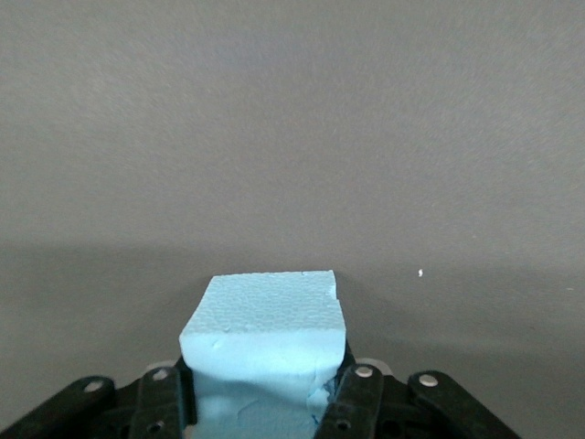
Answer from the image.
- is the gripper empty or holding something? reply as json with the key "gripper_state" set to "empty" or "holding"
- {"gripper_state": "holding"}
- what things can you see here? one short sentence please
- there's a light blue foam-like block between black gripper fingers with silver screws, against a plain grey surface.
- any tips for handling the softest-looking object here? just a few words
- grip lightly so it doesn't dent
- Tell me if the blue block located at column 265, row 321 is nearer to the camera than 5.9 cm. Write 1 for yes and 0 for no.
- 0
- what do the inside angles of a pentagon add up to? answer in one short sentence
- the inside angles of a pentagon add up to 540 degrees.
